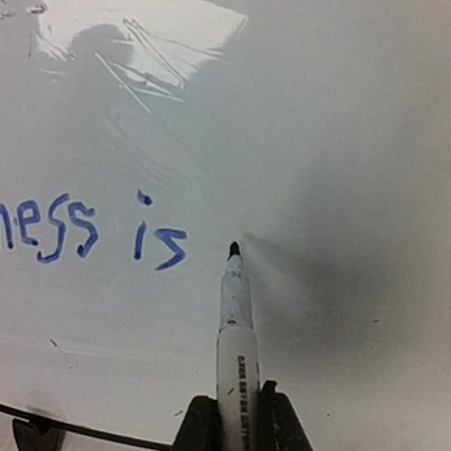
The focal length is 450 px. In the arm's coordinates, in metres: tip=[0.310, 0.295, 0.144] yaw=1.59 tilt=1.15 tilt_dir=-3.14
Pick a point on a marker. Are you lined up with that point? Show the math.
Marker: pixel (239, 382)
Going straight down, the gripper lands at: (246, 415)
Offset right in the picture ≈ -0.002 m
Offset up in the picture ≈ 0.006 m
Picture right, in the arm's axes = (cos(yaw), sin(yaw)) = (cos(1.59), sin(1.59)) = (-0.019, 1.000)
Picture up, in the arm's axes = (-sin(yaw), cos(yaw)) = (-1.000, -0.019)
Move = offset right * picture right + offset up * picture up = -0.002 * (-0.019, 1.000) + 0.006 * (-1.000, -0.019) = (-0.006, -0.002) m
Target = tip + move = (0.310, 0.295) + (-0.006, -0.002) = (0.304, 0.293) m
Length of the move = sqrt((-0.006)^2 + (-0.002)^2) = 0.006 m
Lined up (within 0.02 m)? 0.006 < 0.02, so yes
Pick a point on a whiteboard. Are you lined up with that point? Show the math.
Whiteboard: pixel (97, 116)
Going straight down, the gripper lands at: (246, 415)
Offset right in the picture ≈ -0.044 m
Offset up in the picture ≈ 0.080 m
Picture right, in the arm's axes = (cos(yaw), sin(yaw)) = (cos(1.59), sin(1.59)) = (-0.019, 1.000)
Picture up, in the arm's axes = (-sin(yaw), cos(yaw)) = (-1.000, -0.019)
Move = offset right * picture right + offset up * picture up = -0.044 * (-0.019, 1.000) + 0.080 * (-1.000, -0.019) = (-0.079, -0.046) m
Target = tip + move = (0.310, 0.295) + (-0.079, -0.046) = (0.231, 0.249) m
Length of the move = sqrt((-0.079)^2 + (-0.046)^2) = 0.091 m
Lined up (within 0.02 m)? 0.091 >= 0.02, so no
